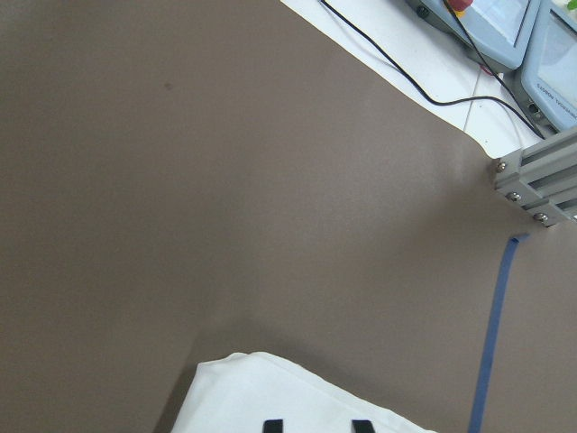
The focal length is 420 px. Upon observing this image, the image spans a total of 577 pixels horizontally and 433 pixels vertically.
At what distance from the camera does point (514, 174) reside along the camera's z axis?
0.325 meters

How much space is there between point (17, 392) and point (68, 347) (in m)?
0.026

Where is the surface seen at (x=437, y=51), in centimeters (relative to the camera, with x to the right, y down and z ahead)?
(19.2, -21.6, 54.1)

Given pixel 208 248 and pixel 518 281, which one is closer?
pixel 208 248

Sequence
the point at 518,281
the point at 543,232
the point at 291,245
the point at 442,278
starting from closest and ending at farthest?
1. the point at 291,245
2. the point at 442,278
3. the point at 518,281
4. the point at 543,232

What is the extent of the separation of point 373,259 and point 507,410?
0.461ft

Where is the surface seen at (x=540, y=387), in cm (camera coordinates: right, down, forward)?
(18.4, 12.3, 30.5)

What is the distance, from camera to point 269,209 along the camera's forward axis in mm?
255

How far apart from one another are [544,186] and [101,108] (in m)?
0.313

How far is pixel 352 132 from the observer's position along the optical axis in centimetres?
30.1

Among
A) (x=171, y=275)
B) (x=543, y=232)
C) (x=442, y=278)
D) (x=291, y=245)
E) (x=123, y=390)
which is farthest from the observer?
(x=543, y=232)

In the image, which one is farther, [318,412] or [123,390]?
[318,412]

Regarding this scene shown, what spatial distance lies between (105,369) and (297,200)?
14.1 cm

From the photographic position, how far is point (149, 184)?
23.0cm

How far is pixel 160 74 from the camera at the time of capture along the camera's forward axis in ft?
0.826

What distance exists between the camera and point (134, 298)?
0.688ft

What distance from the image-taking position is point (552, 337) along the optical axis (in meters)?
0.325

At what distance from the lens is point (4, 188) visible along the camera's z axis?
20.0cm

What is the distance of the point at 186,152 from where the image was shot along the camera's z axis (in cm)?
24.4

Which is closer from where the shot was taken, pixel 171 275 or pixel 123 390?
pixel 123 390

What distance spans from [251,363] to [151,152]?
0.128 m

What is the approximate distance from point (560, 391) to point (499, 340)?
0.067m

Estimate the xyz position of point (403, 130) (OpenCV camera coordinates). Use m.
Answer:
(0.088, -0.068, 0.323)
